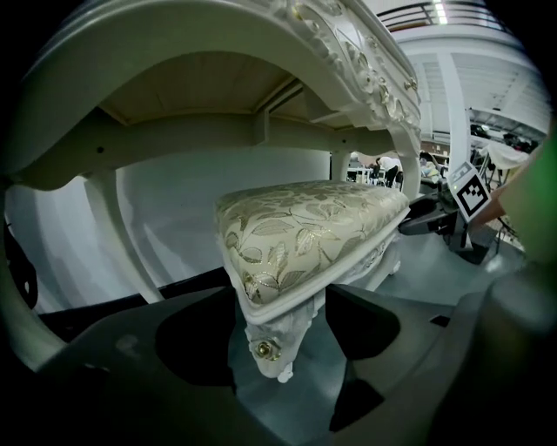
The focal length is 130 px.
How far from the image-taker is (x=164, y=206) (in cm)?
33.0

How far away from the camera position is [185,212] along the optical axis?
37.3cm

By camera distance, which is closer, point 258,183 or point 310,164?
point 258,183

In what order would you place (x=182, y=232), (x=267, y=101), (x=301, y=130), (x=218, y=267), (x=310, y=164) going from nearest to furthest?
1. (x=267, y=101)
2. (x=182, y=232)
3. (x=301, y=130)
4. (x=218, y=267)
5. (x=310, y=164)

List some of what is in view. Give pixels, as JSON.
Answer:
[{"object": "seat", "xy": [313, 226]}]

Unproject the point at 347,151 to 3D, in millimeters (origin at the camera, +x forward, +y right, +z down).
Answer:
(529, 312, -338)

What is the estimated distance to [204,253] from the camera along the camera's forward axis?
450 mm

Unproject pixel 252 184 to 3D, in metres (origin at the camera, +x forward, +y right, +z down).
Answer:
(0.471, -0.105, -0.146)

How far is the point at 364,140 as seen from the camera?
0.461 metres

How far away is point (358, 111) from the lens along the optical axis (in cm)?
10.1

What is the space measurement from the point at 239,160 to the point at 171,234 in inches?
13.55

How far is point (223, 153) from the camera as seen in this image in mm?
375

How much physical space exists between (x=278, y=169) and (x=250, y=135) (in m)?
0.173

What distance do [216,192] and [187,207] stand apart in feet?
0.355

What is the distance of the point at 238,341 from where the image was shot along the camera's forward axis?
0.320 meters

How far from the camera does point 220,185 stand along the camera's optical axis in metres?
0.409

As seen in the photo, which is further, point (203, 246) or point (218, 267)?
point (218, 267)

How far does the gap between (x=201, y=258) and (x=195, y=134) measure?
1.373 ft
